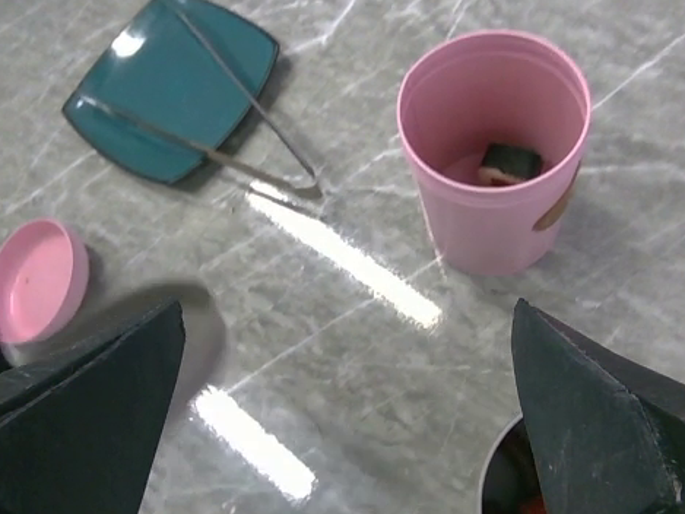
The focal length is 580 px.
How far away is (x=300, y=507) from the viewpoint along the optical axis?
1.393 feet

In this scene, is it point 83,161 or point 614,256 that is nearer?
point 614,256

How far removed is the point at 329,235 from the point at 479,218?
17.7cm

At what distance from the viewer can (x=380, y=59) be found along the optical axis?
0.528 meters

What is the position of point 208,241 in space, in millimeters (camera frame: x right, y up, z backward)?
(-119, 14, -514)

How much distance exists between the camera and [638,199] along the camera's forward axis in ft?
1.411

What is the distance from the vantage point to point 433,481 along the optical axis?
407 mm

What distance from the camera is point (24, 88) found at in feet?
2.072

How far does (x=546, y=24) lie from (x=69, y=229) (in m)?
0.458

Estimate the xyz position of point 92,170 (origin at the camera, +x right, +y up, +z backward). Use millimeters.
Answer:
(-246, 86, -571)

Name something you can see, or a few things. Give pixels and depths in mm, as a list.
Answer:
- teal plate (157, 73): 571 mm

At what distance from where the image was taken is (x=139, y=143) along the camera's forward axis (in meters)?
0.544

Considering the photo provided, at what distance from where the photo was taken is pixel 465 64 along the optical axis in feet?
1.145

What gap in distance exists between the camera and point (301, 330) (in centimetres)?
46.6

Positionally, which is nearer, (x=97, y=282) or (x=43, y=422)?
(x=43, y=422)

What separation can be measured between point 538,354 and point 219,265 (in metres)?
0.407

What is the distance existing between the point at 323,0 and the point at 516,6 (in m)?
0.187
